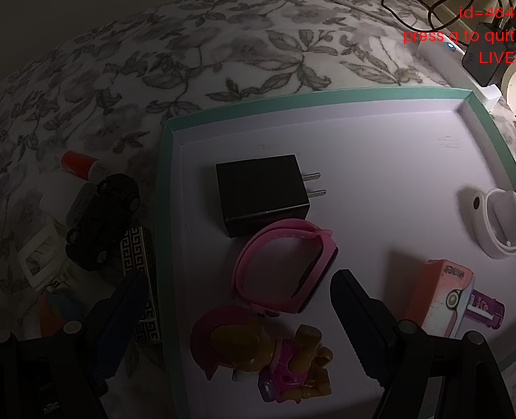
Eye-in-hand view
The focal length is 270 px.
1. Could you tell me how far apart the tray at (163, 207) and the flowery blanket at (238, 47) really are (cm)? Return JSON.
{"estimate_cm": 20.5}
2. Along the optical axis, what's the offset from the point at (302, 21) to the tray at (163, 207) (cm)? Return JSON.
{"estimate_cm": -11.2}
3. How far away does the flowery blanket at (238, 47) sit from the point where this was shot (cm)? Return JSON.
{"estimate_cm": 25.4}
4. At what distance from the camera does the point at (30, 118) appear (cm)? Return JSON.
{"estimate_cm": 25.3}
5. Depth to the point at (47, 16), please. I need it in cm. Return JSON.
{"estimate_cm": 28.2}
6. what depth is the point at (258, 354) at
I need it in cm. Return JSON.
{"estimate_cm": 10.6}
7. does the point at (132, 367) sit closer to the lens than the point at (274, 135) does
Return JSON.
{"estimate": true}
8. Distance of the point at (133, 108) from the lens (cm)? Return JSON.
{"estimate_cm": 23.1}
